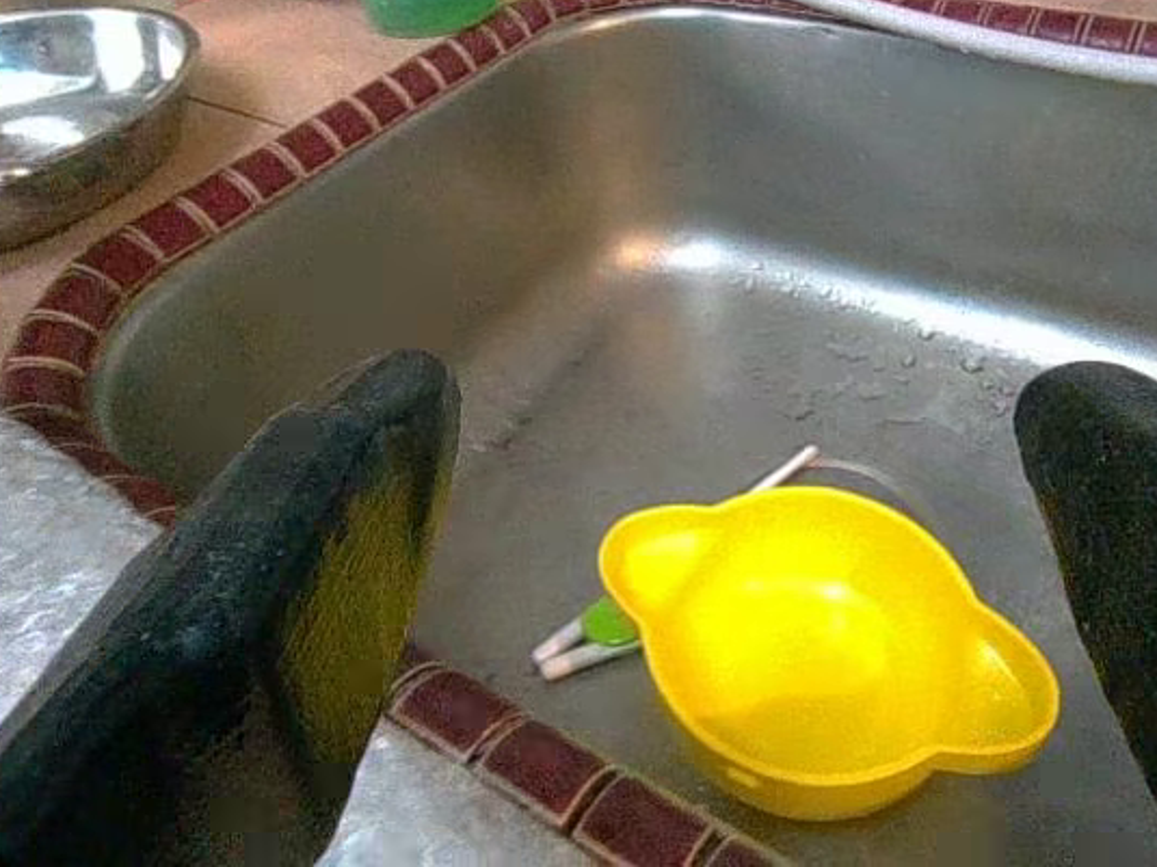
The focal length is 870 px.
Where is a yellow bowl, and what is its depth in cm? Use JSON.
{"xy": [822, 643], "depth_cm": 28.8}
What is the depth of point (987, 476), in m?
0.361
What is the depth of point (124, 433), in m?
0.237
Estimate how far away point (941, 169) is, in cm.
37.7
